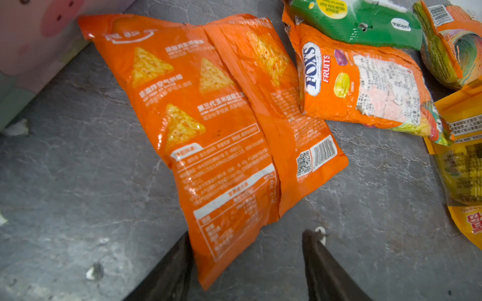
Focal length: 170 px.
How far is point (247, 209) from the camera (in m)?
0.089
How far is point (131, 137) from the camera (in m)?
0.104
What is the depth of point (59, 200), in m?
0.087
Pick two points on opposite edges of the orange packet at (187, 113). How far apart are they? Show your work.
True span ≈ 13.7 cm
Edges: (141, 16), (249, 244)
Apparent span = √((249 - 141)² + (244 - 16)²) = 252 px
